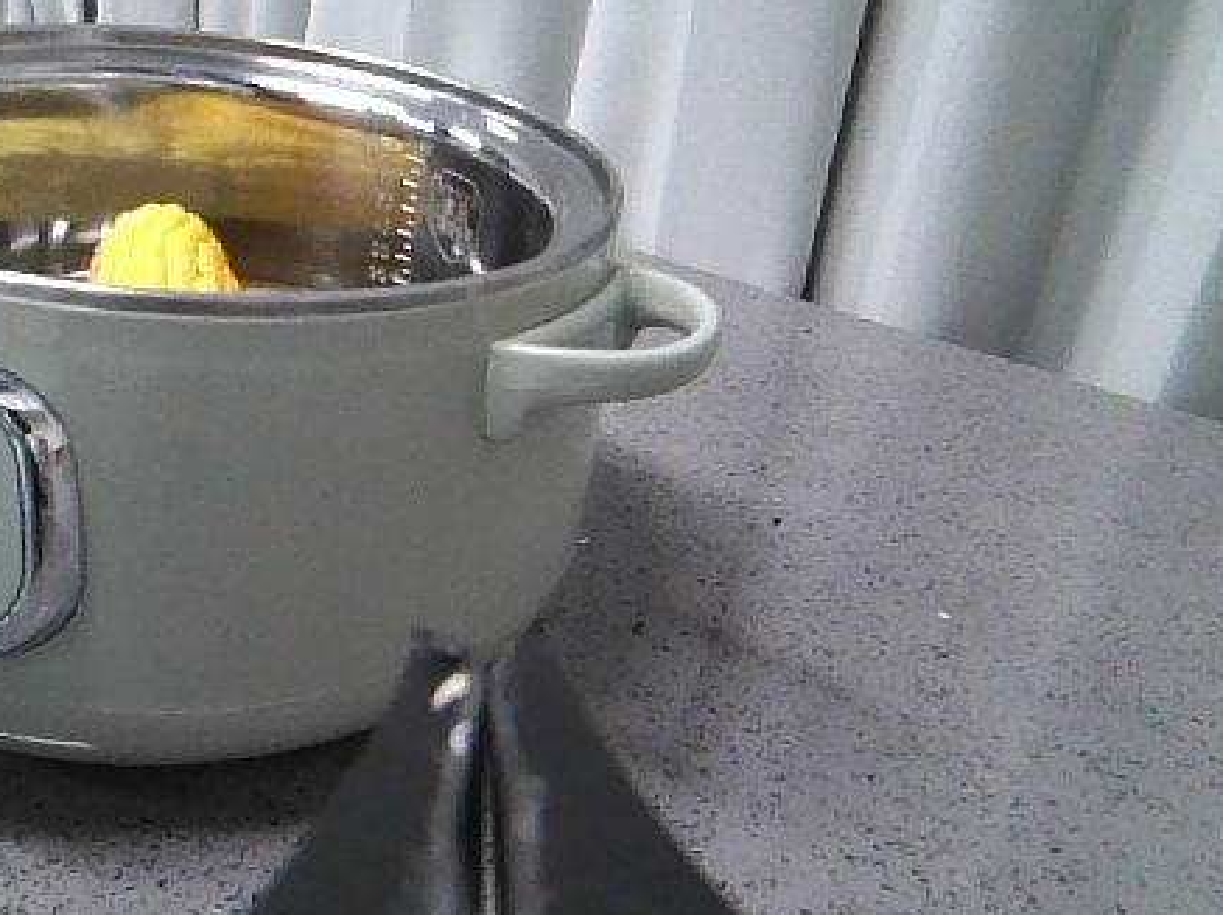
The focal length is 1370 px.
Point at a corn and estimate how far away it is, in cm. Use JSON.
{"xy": [158, 244], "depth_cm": 41.6}
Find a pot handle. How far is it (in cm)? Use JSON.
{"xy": [563, 362], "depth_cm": 30.5}
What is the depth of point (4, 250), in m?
0.463
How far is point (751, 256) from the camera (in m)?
0.720
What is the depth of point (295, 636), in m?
0.311
